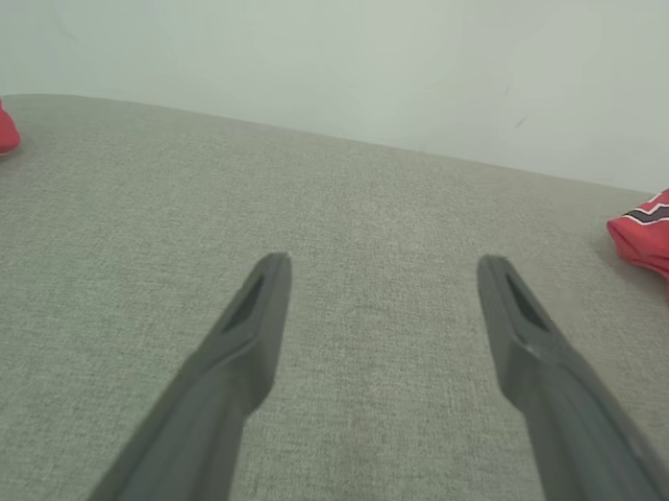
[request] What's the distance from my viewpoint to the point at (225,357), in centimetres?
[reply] 8.0cm
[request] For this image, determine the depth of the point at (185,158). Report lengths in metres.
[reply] 0.341m
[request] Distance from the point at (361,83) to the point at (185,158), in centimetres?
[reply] 30.6cm
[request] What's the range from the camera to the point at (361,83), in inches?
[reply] 22.6in
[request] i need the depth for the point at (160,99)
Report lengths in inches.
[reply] 23.4in
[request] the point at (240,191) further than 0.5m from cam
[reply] no
